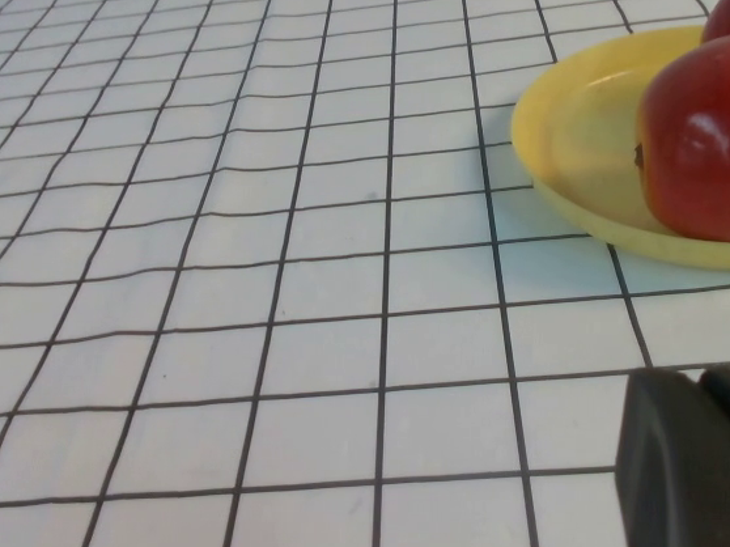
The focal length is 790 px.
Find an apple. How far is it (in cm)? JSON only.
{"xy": [726, 138], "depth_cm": 27.0}
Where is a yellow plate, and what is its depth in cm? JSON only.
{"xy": [571, 147], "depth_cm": 38.9}
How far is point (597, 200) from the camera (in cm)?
35.3
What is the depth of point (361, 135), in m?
0.434
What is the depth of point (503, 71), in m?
0.466
